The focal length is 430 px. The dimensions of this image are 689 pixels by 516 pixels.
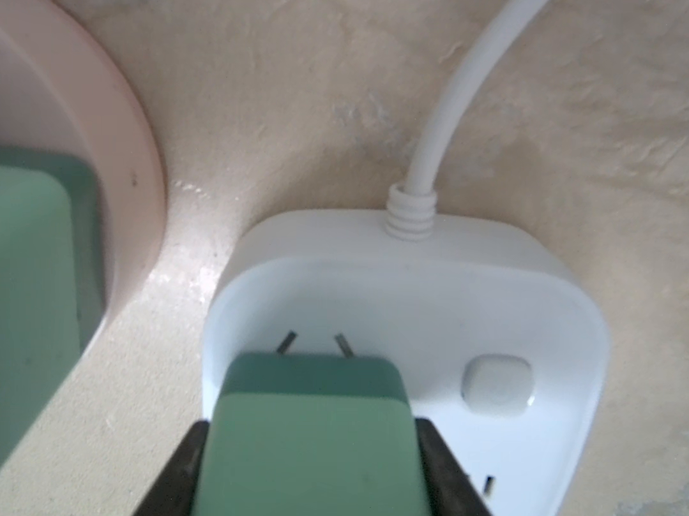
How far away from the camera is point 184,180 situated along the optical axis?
0.377 feet

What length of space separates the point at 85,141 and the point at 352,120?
6.2 cm

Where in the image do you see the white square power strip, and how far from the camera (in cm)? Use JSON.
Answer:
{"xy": [499, 306], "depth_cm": 10.1}

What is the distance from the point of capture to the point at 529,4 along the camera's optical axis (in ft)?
0.321

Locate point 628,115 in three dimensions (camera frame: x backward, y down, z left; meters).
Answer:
(-0.112, -0.034, -0.071)

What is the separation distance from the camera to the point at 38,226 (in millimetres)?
65

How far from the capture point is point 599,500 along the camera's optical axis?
0.176 metres

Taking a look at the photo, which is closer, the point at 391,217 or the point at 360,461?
the point at 360,461

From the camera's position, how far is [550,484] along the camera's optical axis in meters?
0.123

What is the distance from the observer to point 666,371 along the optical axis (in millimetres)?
150

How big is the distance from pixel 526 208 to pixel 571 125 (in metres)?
0.023

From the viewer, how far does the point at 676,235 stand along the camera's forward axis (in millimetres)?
128

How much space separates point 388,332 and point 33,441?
0.144m

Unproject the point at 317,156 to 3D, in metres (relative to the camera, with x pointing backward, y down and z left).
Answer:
(-0.113, -0.026, 0.008)

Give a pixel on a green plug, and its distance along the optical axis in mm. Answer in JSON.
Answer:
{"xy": [311, 491], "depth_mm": 75}

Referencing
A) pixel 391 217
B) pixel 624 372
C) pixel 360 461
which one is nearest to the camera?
pixel 360 461

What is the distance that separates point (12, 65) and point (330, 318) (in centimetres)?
8.0

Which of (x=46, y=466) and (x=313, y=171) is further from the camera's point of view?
(x=46, y=466)

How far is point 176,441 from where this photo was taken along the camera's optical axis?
6.25 inches
